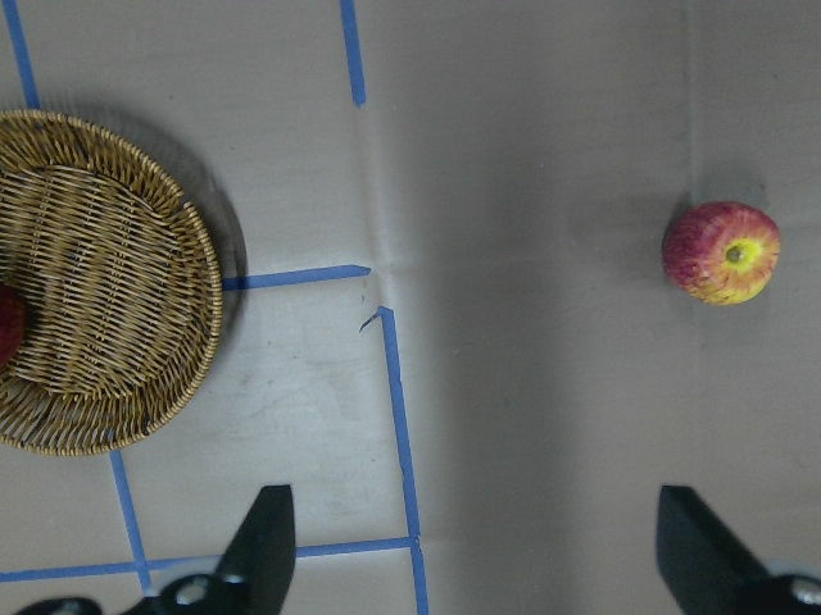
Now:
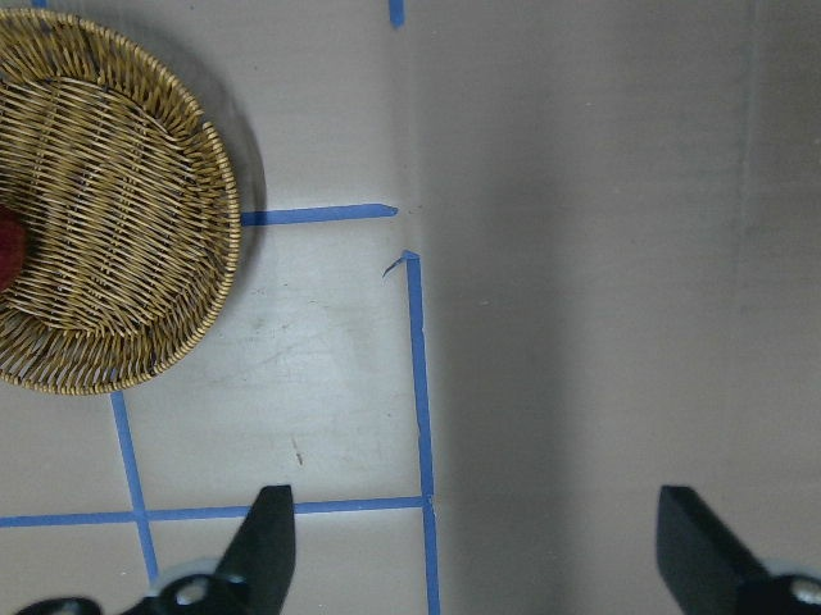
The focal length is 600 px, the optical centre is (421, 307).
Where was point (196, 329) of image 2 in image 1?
[185, 390]
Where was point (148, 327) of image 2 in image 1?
[141, 388]
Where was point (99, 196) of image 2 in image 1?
[92, 270]
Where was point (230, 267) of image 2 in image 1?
[214, 332]
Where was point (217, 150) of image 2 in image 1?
[198, 227]
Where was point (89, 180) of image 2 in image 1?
[82, 256]
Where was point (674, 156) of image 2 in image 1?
[625, 208]
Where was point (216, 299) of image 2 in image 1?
[202, 361]
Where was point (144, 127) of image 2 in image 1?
[131, 206]
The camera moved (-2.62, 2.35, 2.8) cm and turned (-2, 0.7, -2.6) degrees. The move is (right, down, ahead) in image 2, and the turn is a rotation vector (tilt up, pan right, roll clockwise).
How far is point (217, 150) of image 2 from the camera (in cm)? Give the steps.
Same point in image 1: (198, 227)
Lens distortion: small
Corrected for the turn = (198, 227) rotated by (2, -0.7, 2.6) degrees = (193, 195)
Disparity in y = 195 - 150 = 45 px
Pixels from centre = 195 - 307 = -112 px
Depth = (focal length * move down - pixels from centre * move ahead) / disparity = (600 * 2.35 - (-112) * 2.8) / 45 = (1410 - (-313.6)) / 45 = 1723.6 / 45 = 38.3 cm
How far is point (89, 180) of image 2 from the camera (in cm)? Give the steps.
Same point in image 1: (82, 256)
Lens distortion: small
Corrected for the turn = (82, 256) rotated by (2, -0.7, 2.6) degrees = (74, 219)
Disparity in y = 219 - 180 = 39 px
Pixels from centre = 219 - 307 = -88 px
Depth = (focal length * move down - pixels from centre * move ahead) / disparity = (600 * 2.35 - (-88) * 2.8) / 39 = (1410 - (-246.4)) / 39 = 1656.4 / 39 = 42.5 cm
